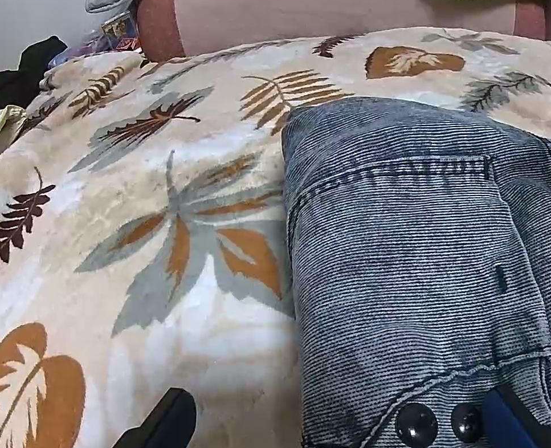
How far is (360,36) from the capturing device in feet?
1.628

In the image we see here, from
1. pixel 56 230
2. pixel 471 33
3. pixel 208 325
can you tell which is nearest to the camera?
pixel 208 325

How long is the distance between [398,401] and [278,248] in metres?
0.112

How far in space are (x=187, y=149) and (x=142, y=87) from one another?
256 mm

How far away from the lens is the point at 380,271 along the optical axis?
12.1cm

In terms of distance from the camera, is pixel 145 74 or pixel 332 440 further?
pixel 145 74

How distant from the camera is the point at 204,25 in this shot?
22.05 inches

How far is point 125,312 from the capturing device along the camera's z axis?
176mm

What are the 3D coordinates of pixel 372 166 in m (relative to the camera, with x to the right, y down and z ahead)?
(0.042, -0.026, 0.148)

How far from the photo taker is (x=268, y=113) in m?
0.315

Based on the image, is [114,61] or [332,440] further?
[114,61]

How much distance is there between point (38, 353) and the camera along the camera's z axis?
0.548ft

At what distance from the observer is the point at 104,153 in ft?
1.073

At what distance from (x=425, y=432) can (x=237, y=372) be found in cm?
8.3

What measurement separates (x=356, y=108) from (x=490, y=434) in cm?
16.1

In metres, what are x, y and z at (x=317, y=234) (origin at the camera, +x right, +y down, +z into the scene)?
(0.017, 0.004, 0.139)

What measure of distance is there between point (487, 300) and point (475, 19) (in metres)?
0.639

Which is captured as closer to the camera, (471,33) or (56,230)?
(56,230)

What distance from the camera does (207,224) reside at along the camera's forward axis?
0.214 meters

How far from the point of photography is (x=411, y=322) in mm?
107

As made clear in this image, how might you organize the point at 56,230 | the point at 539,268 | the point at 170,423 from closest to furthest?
the point at 170,423 → the point at 539,268 → the point at 56,230

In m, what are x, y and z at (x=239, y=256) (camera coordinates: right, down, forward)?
(-0.020, 0.017, 0.191)

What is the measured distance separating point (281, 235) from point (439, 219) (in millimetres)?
92
